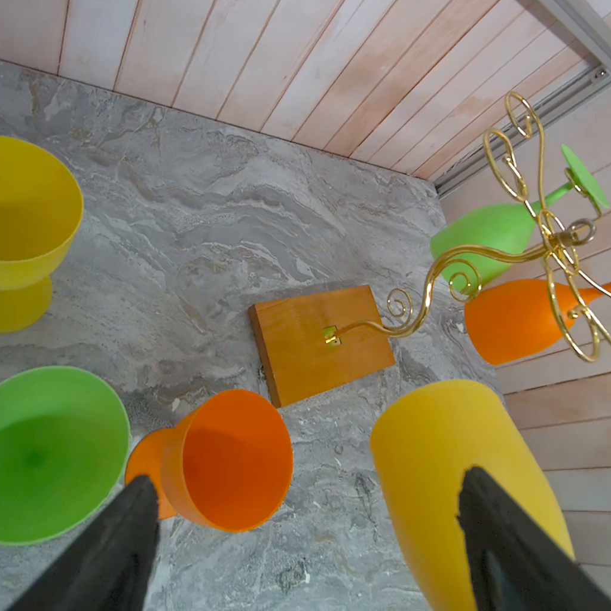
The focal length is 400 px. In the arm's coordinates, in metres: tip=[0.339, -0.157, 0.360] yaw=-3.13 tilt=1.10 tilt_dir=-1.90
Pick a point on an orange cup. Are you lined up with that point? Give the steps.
Orange cup: pixel (242, 452)
Going straight down, the gripper lands at: (81, 513)
Offset right in the image ≈ 0.095 m
Offset up in the image ≈ 0.039 m
Image right, in the arm's axes = (cos(yaw), sin(yaw)) = (cos(-3.13), sin(-3.13)) = (-1.000, -0.012)
Image up, in the arm's axes = (-sin(yaw), cos(yaw)) = (0.012, -1.000)
Move = offset right × image right + offset up × image up = 0.095 × (-1.000, -0.012) + 0.039 × (0.012, -1.000) = (-0.095, -0.040) m
Target = tip + move = (0.339, -0.157) + (-0.095, -0.040) = (0.244, -0.197) m
Distance to move = √((-0.095)² + (-0.040)²) = 0.103 m
Lined up (within 0.02 m)? 0.103 ≥ 0.02, so no
